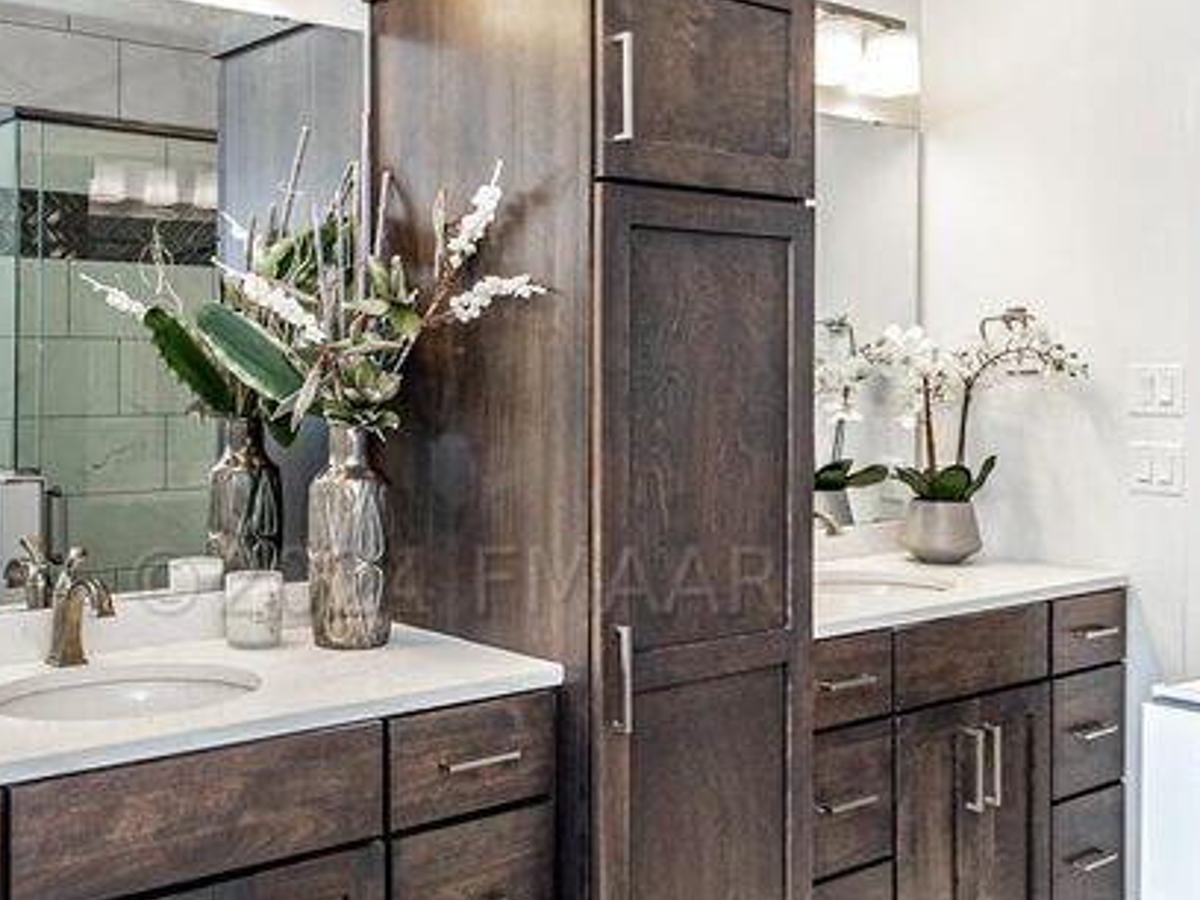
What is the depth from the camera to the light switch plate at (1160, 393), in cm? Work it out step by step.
Opposite edges: (1130, 390), (1184, 390)
Real size parallel to the image plane ≈ 12.0 cm
Size in the image = 1184 - 1130 = 54 px
Focal length ≈ 1420 px
Depth = focal length × real size / size in the image = 1420 × 12.0 / 54 = 315.6 cm
